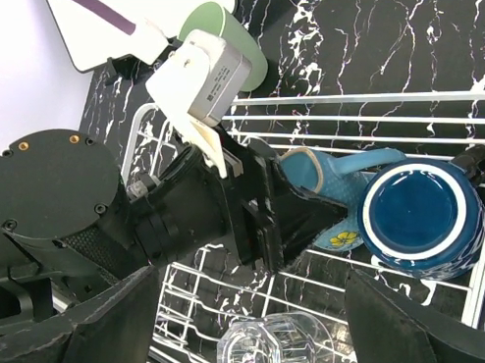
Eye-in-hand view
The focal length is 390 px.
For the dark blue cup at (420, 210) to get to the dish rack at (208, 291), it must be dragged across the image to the left.
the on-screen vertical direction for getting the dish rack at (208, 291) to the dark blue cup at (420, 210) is up
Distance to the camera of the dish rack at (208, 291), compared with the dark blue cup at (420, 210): farther.
